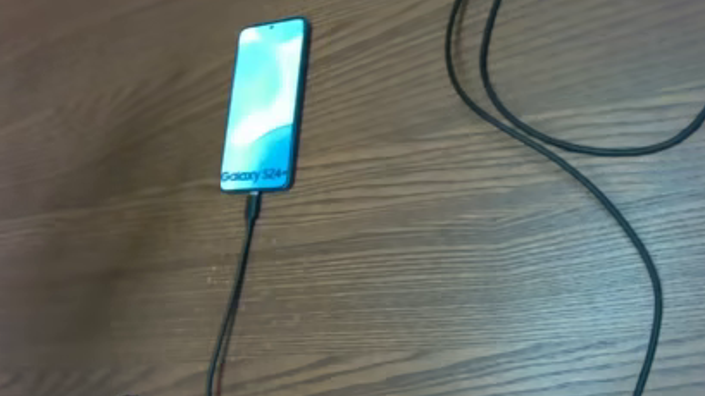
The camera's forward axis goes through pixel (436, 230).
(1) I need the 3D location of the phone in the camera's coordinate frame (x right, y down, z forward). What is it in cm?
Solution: (-14.5, -16.7, 50.0)
